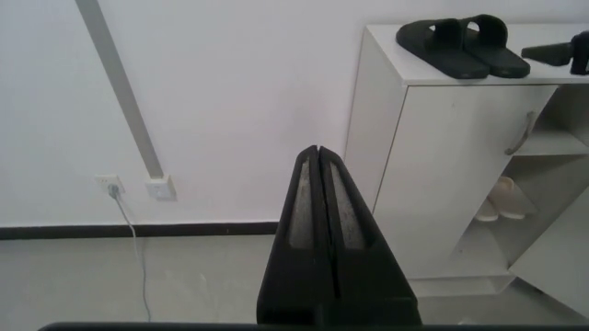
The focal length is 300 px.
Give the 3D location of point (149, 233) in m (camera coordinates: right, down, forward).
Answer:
(-0.406, 0.188, 0.860)

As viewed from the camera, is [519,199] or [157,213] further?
[157,213]

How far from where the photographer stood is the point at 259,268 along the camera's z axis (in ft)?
2.702

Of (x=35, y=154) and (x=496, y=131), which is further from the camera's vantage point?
(x=35, y=154)

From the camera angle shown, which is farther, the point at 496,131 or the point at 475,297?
the point at 475,297

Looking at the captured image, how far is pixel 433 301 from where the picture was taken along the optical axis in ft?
2.575

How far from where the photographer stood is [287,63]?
0.569 meters

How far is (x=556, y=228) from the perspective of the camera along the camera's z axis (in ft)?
1.916

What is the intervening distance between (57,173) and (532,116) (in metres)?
0.937

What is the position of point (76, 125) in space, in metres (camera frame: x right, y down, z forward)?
(-0.449, -0.091, 0.628)

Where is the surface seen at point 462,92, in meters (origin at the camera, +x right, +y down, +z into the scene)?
(0.215, -0.095, 0.371)

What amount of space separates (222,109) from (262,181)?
21.8cm

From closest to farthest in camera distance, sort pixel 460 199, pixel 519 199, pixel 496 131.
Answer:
pixel 496 131 → pixel 460 199 → pixel 519 199

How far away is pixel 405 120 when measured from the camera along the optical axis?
1.279ft

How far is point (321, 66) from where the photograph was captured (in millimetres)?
575

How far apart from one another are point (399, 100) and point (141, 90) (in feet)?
1.590

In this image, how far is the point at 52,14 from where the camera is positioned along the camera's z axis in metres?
0.492

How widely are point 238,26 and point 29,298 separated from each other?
84.2 cm

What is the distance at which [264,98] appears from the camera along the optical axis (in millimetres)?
612

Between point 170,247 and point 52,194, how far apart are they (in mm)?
320

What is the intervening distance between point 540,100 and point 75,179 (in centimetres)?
92.2

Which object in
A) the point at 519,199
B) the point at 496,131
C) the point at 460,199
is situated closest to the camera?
the point at 496,131

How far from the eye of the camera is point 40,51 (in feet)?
1.731
